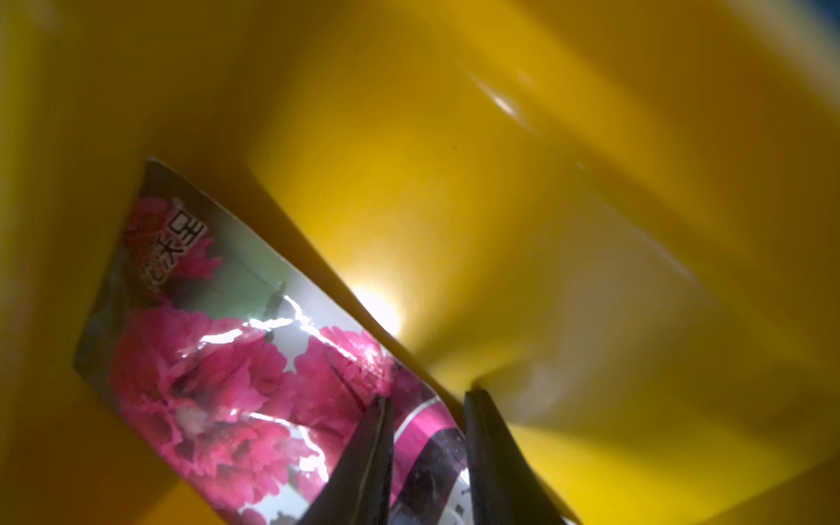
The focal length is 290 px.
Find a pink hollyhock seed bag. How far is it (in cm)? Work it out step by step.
Position in the image: (229, 359)
Opposite edges: (187, 480), (340, 309)
Size in the image = √((340 - 187)² + (480 - 309)²) = 229 px
Actual size ≈ 7.6 cm
Depth = focal length × actual size / size in the image = 290 × 7.6 / 229 = 9.6 cm
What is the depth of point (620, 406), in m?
0.09
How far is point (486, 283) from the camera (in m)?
0.09
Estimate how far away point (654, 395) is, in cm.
8.3
